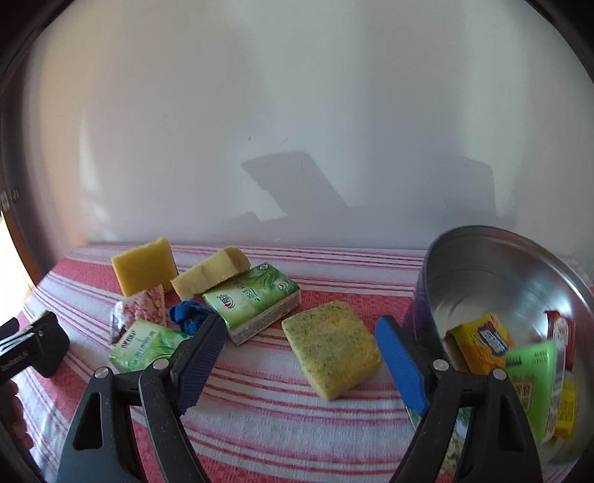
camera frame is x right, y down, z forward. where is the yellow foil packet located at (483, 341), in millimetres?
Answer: (154, 71, 130)
